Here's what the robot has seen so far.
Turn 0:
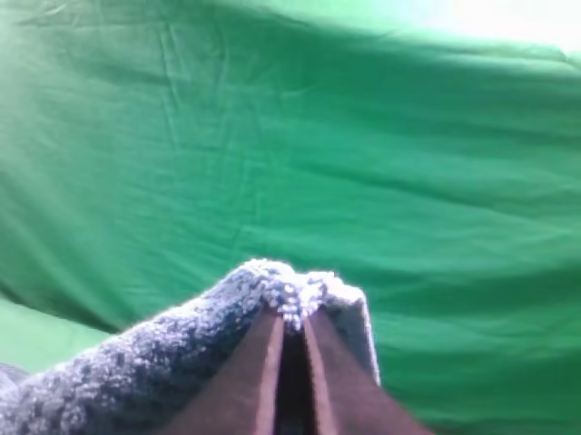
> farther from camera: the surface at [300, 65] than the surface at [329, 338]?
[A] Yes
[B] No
[A] Yes
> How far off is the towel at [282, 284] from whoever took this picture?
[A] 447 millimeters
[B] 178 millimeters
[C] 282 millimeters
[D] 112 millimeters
[D] 112 millimeters
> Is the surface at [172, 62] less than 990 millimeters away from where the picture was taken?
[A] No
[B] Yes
[B] Yes
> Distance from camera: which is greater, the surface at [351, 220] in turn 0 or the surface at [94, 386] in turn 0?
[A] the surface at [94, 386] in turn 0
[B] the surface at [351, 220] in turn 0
[B] the surface at [351, 220] in turn 0
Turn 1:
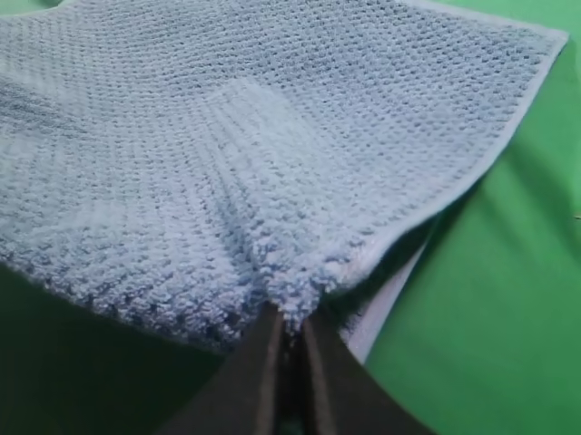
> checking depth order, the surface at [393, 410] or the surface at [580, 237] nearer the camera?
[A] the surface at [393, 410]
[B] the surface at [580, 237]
[A] the surface at [393, 410]
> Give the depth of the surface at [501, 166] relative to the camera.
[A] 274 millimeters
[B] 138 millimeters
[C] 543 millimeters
[A] 274 millimeters
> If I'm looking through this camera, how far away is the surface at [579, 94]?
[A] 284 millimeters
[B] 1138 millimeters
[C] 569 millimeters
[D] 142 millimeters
[A] 284 millimeters
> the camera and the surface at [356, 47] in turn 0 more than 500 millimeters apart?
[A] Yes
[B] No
[B] No
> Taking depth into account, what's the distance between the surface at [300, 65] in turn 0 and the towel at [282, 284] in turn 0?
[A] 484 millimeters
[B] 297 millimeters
[B] 297 millimeters
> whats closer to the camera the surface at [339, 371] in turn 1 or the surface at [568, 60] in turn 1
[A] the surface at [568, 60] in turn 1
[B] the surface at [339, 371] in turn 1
[B] the surface at [339, 371] in turn 1
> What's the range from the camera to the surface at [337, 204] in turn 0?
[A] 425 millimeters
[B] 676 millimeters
[A] 425 millimeters
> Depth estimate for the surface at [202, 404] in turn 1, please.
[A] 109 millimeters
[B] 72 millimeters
[B] 72 millimeters
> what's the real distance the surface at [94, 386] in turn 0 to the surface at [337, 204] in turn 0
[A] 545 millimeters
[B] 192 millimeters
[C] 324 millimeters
[C] 324 millimeters
